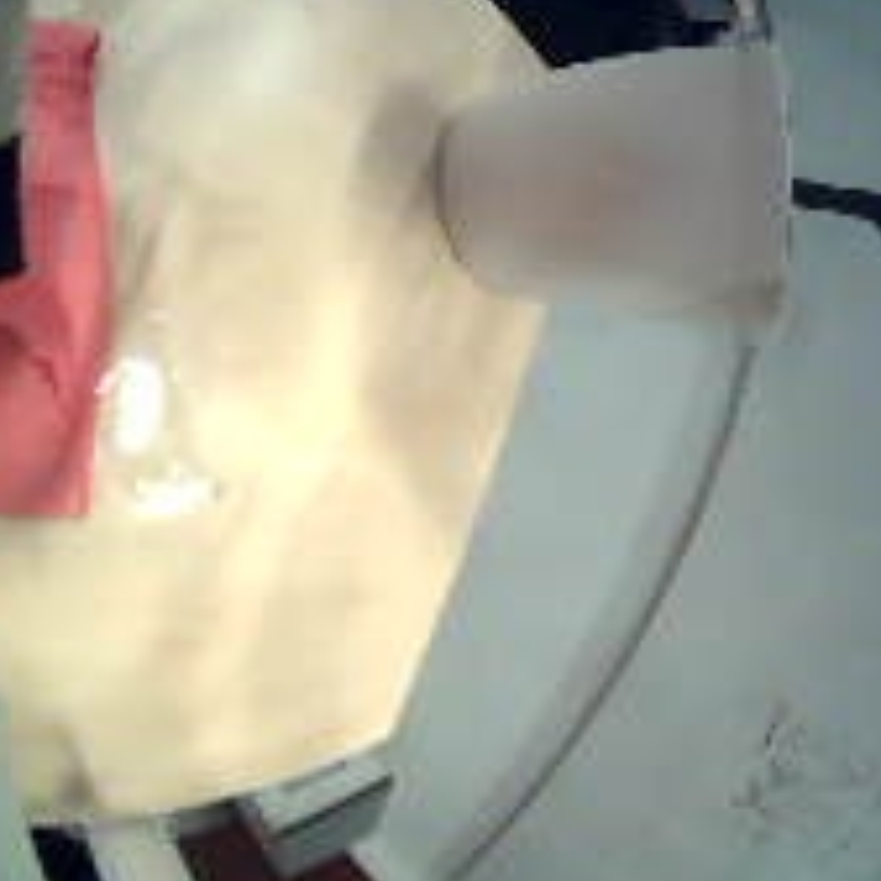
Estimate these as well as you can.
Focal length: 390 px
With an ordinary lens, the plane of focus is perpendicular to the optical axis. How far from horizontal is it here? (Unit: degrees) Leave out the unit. 48
